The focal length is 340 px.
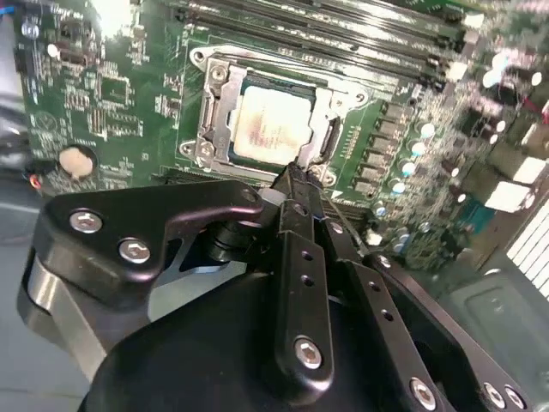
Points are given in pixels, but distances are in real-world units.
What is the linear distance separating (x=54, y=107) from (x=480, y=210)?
280 millimetres

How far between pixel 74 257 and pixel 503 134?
0.240 m

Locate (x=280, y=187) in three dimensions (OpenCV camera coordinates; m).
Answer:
(0.003, -0.007, 0.148)

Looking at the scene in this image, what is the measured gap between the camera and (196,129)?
0.678ft

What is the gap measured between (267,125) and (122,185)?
107mm

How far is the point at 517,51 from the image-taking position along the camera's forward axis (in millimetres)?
187

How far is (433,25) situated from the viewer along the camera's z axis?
0.177 m

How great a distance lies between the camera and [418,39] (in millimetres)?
180

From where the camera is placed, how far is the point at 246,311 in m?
0.074

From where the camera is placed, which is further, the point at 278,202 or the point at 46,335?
the point at 278,202

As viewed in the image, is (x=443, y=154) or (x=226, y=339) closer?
(x=226, y=339)

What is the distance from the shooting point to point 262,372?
62 millimetres

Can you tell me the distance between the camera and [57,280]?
0.222 feet

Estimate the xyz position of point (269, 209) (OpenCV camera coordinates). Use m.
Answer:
(-0.001, 0.002, 0.122)

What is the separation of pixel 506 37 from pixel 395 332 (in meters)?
0.188

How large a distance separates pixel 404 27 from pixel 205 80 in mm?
110

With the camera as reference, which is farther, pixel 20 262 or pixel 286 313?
pixel 20 262

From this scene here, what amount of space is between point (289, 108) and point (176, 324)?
0.152 meters

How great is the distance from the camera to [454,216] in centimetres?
24.5

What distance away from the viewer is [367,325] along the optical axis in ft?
0.258

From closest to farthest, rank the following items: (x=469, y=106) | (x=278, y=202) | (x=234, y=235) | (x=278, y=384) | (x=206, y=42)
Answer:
(x=278, y=384)
(x=234, y=235)
(x=278, y=202)
(x=206, y=42)
(x=469, y=106)

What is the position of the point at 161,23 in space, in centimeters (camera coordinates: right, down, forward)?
(-5.8, -9.4, 17.6)

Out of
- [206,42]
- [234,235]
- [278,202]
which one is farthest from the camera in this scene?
[206,42]
